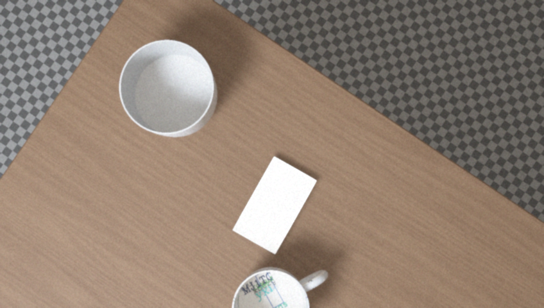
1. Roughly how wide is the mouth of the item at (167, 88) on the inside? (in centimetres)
10
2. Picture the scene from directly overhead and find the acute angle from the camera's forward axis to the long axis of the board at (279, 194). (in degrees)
30
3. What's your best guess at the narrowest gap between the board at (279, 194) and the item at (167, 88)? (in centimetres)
9
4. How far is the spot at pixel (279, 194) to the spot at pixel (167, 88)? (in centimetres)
19
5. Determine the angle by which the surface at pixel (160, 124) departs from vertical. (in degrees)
90
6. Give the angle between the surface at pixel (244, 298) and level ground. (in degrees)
0
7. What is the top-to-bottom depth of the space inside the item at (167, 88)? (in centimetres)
8
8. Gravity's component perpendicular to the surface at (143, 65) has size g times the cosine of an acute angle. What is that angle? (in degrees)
87
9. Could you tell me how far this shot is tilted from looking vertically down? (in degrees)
2
